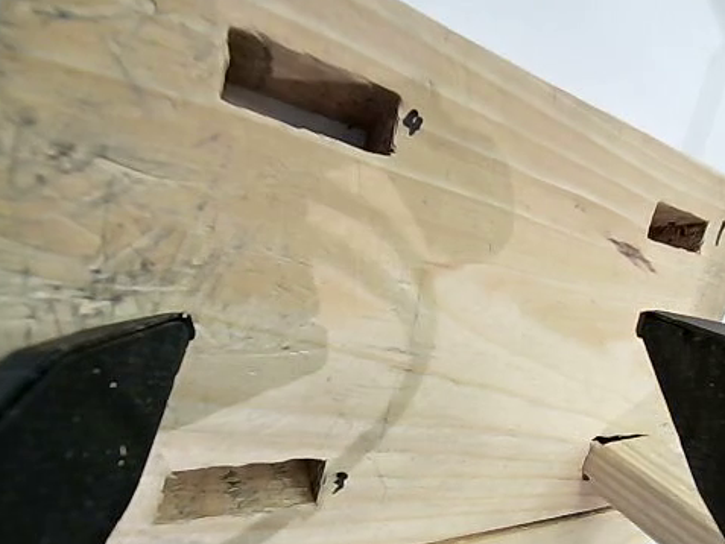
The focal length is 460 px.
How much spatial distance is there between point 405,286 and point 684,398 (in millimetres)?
68

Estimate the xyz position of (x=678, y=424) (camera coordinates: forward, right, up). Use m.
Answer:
(0.081, 0.060, -0.029)

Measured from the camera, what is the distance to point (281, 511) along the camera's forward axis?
0.368ft

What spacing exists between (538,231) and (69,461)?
12.3cm

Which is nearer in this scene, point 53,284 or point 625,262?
point 53,284

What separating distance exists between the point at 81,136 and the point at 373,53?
61mm

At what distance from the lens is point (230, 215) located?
0.103m

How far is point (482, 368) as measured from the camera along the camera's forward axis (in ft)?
0.457

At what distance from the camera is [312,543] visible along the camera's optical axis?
0.129 meters

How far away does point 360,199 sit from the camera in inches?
4.50

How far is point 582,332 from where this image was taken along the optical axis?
154 mm

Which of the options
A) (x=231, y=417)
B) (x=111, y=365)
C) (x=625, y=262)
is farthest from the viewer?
(x=625, y=262)

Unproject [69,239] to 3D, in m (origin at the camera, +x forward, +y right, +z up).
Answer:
(0.097, -0.057, 0.006)

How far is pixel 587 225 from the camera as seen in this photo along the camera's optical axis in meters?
0.143

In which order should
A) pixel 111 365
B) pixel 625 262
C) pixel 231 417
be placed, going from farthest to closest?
1. pixel 625 262
2. pixel 231 417
3. pixel 111 365

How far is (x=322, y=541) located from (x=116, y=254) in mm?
96

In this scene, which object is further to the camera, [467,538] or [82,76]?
[467,538]

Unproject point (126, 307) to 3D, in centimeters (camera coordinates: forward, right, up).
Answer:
(9.0, -4.4, -0.7)

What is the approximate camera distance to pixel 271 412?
0.360ft

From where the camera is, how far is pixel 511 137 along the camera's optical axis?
12.5 cm

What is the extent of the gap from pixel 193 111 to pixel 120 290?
0.120 feet

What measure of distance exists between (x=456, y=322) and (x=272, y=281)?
0.177ft

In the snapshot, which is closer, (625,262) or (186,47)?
(186,47)
